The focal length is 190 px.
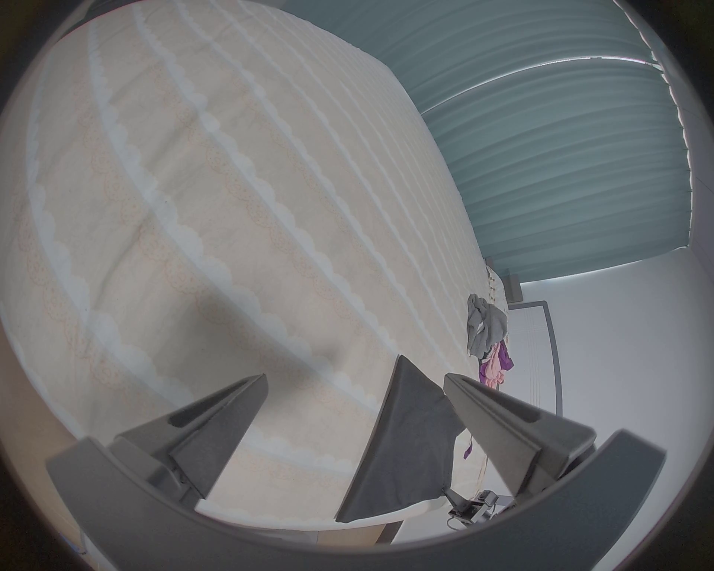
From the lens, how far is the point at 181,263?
3.81 inches

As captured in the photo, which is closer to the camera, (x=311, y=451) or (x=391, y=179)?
(x=311, y=451)

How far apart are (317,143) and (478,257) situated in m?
1.157

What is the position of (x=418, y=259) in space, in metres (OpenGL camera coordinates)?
(0.116, 0.049, -0.347)

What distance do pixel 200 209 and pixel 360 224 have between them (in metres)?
0.172

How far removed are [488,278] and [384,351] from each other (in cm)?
140.9

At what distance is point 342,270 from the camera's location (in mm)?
201

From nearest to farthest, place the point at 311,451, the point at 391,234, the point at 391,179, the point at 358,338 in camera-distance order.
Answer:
the point at 311,451, the point at 358,338, the point at 391,234, the point at 391,179

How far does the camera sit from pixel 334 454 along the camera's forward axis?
0.499ft

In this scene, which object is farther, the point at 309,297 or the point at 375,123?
the point at 375,123

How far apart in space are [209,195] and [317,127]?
17.4 cm

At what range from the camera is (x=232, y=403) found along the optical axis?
64 mm

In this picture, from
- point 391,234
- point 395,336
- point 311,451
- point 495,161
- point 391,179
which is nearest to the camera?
point 311,451

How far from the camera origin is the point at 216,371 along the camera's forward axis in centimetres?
10.3

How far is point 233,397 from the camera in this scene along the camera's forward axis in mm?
66

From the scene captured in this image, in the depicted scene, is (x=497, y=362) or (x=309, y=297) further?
(x=497, y=362)

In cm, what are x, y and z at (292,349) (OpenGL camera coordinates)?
(-5.1, -5.1, -14.7)

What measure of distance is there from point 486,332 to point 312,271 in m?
0.605

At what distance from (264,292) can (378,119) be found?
0.446 metres

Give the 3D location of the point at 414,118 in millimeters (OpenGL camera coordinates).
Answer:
(273, 783, -704)

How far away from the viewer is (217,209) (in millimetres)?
117

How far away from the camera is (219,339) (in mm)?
109

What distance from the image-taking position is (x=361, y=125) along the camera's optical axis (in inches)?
11.28
